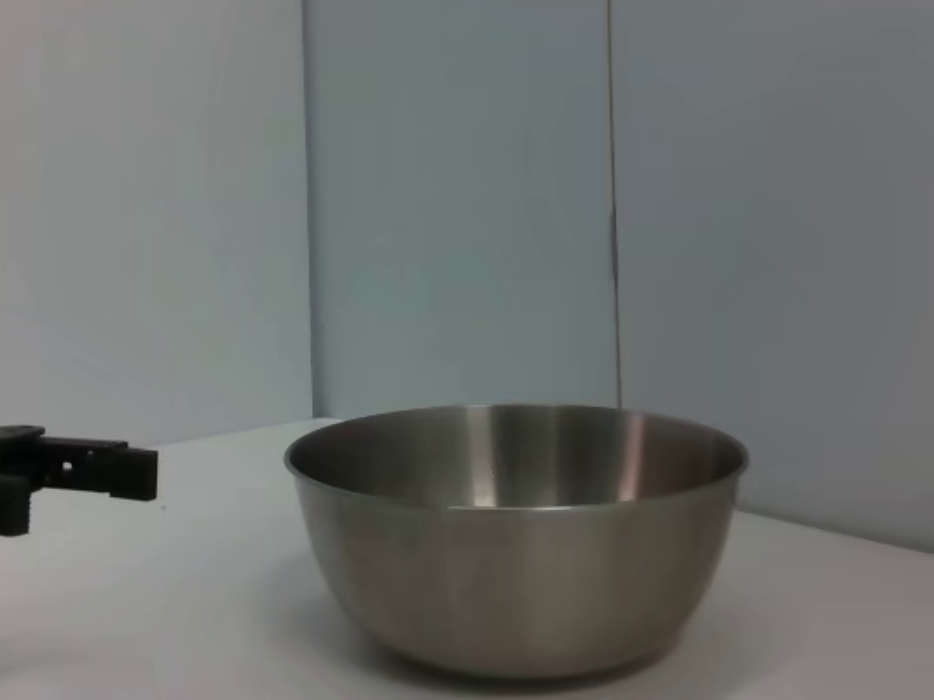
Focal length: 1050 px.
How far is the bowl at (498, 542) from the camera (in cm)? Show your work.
True size ~ 17.5 cm
Opposite edges: (311, 542), (723, 542)
Size in pixels = 723 - 311 = 412 px
Distance = focal length * true size / size in pixels = 1050 * 17.5 / 412 = 44.6 cm
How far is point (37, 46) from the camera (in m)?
0.885
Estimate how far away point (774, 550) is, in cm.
63.5
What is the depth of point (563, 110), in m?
0.815
